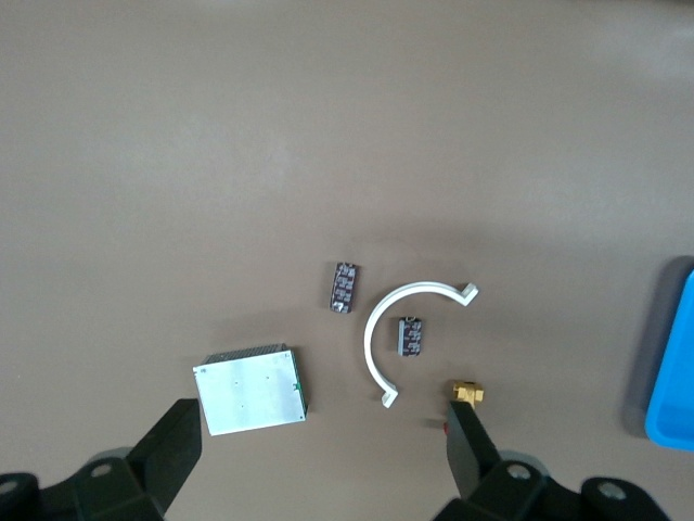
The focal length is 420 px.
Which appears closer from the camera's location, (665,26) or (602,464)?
(665,26)

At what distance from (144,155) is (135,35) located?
0.477 ft

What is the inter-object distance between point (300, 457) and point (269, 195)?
372 mm

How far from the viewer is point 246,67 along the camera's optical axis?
52.1 centimetres

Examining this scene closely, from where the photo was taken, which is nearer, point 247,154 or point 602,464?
point 247,154

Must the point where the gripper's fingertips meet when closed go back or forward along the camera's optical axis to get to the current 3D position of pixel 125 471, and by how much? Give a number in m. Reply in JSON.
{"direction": "back", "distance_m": 0.060}

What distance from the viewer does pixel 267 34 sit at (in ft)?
1.691

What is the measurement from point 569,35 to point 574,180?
178 mm

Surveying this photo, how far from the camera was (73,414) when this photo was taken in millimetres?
591

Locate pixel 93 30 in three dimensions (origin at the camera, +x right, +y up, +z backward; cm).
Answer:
(-31.7, 28.9, -51.4)

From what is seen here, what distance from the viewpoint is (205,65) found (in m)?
0.520

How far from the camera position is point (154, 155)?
1.761 ft

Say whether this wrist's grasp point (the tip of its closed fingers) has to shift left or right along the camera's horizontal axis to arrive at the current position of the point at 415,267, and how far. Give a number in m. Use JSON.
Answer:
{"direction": "right", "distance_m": 0.097}

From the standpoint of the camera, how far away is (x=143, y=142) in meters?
0.534

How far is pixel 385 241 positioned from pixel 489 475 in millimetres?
458

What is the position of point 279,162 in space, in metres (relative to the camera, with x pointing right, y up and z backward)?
(-0.091, 0.132, -0.539)

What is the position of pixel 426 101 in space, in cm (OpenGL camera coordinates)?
(9.6, 20.6, -52.8)

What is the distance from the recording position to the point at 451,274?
0.561 meters

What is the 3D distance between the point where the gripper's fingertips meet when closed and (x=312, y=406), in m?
0.449

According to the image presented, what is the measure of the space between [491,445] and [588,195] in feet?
1.720

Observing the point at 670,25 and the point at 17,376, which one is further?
the point at 17,376

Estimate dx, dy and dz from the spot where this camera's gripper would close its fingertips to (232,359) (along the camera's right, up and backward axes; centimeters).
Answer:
(-14.2, -6.0, -37.7)

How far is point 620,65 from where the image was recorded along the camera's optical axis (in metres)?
0.522

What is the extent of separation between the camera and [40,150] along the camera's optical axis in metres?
0.535

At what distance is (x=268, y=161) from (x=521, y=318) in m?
0.397
